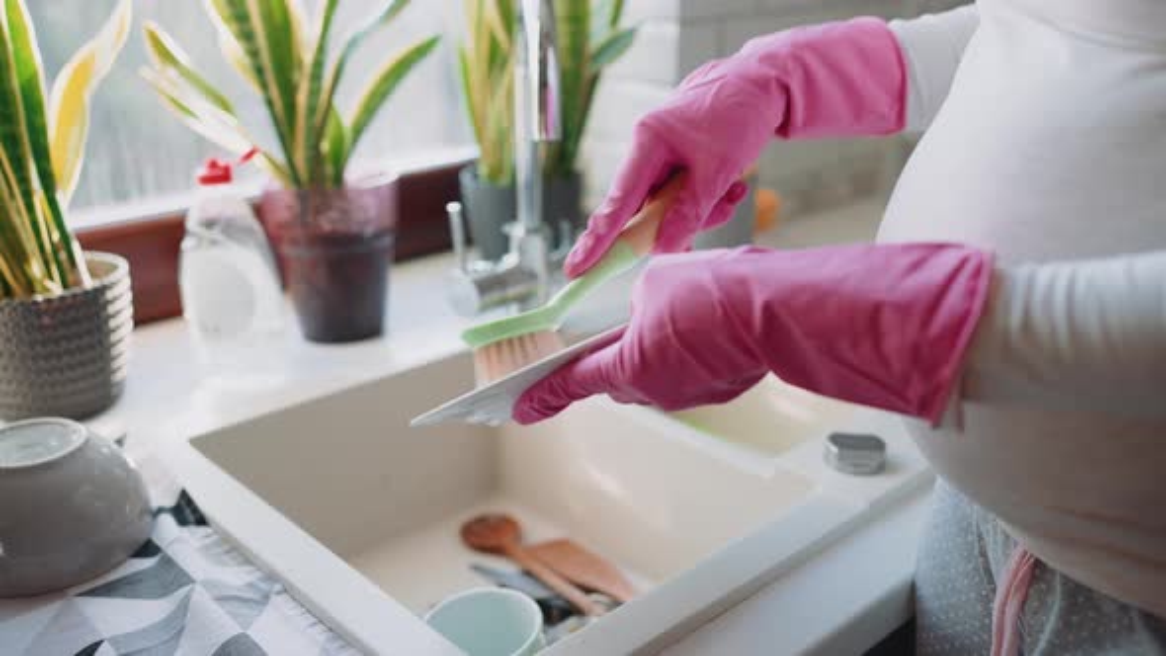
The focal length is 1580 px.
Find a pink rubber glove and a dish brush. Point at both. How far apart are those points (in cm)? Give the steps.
Pink rubber glove: pixel (787, 330), depth ≈ 81.4 cm
Dish brush: pixel (548, 319), depth ≈ 100.8 cm
Difference across the image ≈ 12.8 cm
Depth difference = 100.8 - 81.4 = 19.4 cm
Distance = sqrt(difference across the image^2 + depth difference^2) = sqrt(12.8^2 + 19.4^2) = 23.2 cm
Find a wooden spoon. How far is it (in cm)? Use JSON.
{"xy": [510, 546], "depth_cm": 123.1}
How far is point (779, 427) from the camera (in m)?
1.322
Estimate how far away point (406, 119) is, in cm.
150.5
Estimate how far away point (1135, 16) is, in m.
0.848
